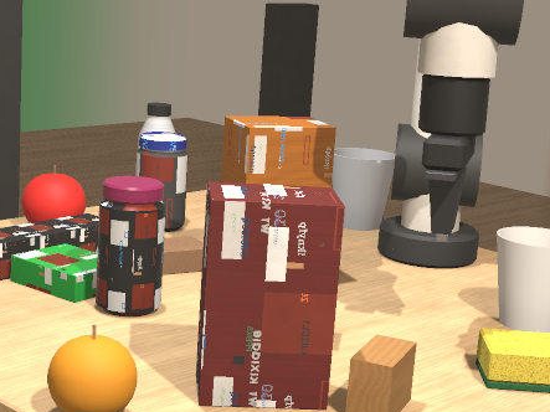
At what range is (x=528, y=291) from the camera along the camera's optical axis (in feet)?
3.555

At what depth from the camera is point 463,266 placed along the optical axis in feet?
4.289

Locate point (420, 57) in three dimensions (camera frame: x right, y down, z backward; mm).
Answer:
(122, -125, -1000)

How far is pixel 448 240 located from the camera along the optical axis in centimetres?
128.8

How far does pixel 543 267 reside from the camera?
1.073 metres

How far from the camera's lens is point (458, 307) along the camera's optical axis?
1160 millimetres

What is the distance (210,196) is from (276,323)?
0.105 m

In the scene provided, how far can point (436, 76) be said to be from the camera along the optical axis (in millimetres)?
988

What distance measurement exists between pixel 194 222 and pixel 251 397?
568 millimetres

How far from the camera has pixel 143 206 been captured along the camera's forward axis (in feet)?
3.391

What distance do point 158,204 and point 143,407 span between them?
0.241 metres

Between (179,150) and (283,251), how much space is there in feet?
1.716

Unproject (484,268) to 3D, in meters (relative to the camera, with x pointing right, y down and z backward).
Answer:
(0.232, 0.069, -1.309)

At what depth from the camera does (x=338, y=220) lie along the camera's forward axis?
2.775 feet

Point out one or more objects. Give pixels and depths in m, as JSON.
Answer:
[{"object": "box", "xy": [57, 272], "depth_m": 1.091}, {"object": "block", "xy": [380, 380], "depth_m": 0.850}, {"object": "cup", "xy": [363, 185], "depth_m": 1.420}]
